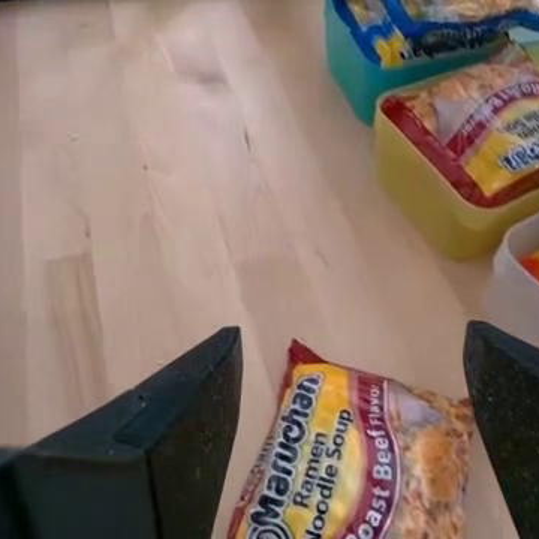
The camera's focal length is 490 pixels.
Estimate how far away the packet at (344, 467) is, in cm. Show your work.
Real size ≈ 10.5 cm
Edges: (267, 441), (464, 508)
Size in the image = √((464 − 267)² + (508 − 441)²) = 208 px
Depth = focal length × real size / size in the image = 490 × 10.5 / 208 = 24.7 cm
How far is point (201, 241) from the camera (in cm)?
35.9
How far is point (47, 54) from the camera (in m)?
0.478
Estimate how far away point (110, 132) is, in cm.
41.9
